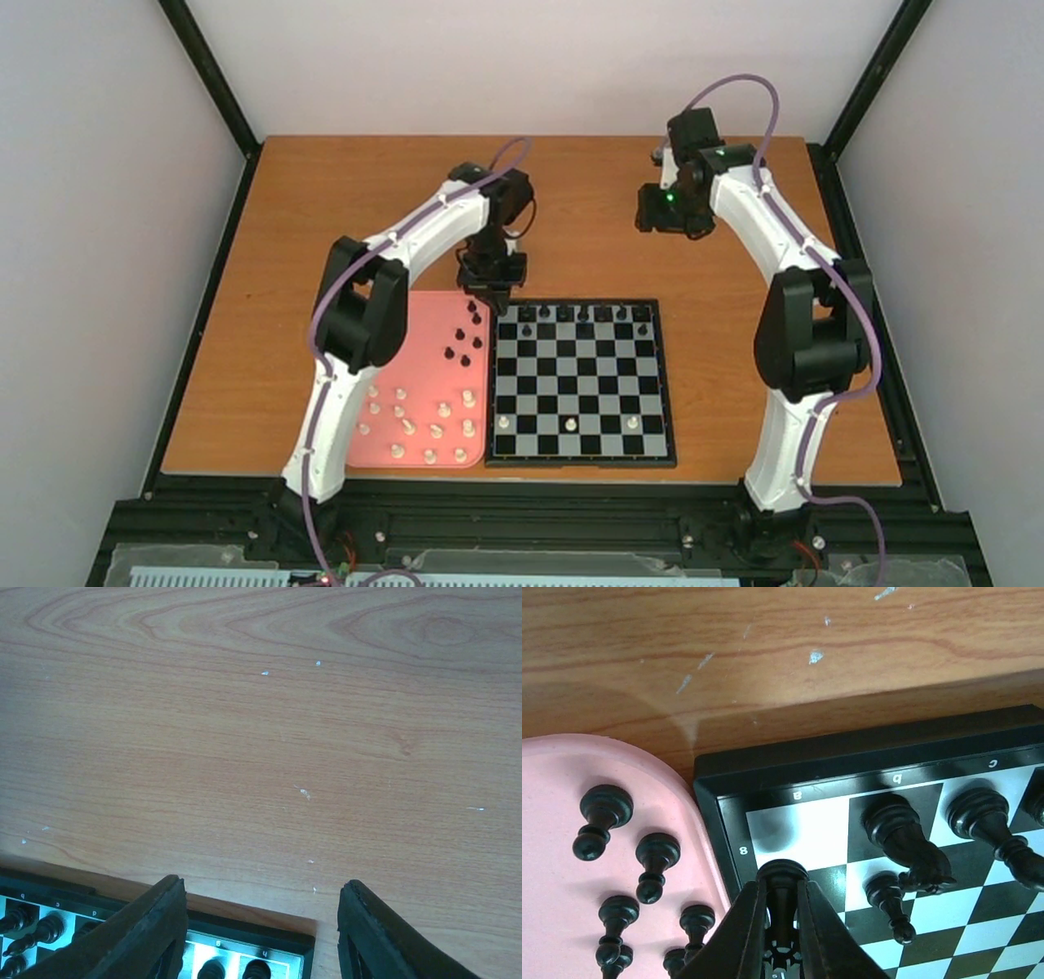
How far away does the pink tray at 554,914 sit from the point where this was shot (millimeters)? Use a full sentence. Answer: From the lens, the pink tray at 554,914 is about 134 mm away.
The knight at 905,842 to the pawn at 891,904, how far (millimeters)? Use a full sentence. Answer: The actual distance between the knight at 905,842 and the pawn at 891,904 is close to 39 mm.
Which one is closer to the lens, the knight at 905,842 or the pawn at 891,904, in this image? Use a full sentence. Answer: Of the pawn at 891,904 and the knight at 905,842, the one nearer the lens is the knight.
What distance is the spot at pixel 1040,726 from the camera at (millimeters)? Use a full sentence. Answer: The spot at pixel 1040,726 sits 96 mm from the camera.
Nearer to camera: the spot at pixel 682,923, or the spot at pixel 903,861? Use a full sentence. Answer: Of the two, the spot at pixel 682,923 and the spot at pixel 903,861, the one nearest the camera is the spot at pixel 903,861.
What's the camera's distance to the spot at pixel 923,794 (millimeters)? Use a full sentence. Answer: The camera sees the spot at pixel 923,794 at a depth of 104 mm.
Can you estimate how far the spot at pixel 903,861 is from the spot at pixel 964,626 (millimeters)? Use a full sentence. Answer: Measured in 3D, the distance from the spot at pixel 964,626 to the spot at pixel 903,861 is 71 mm.
How far off is the spot at pixel 923,794 from the pink tray at 554,914 (millimeters)? Use a full sentence. Answer: A straight line from the pink tray at 554,914 to the spot at pixel 923,794 would be 155 mm long.
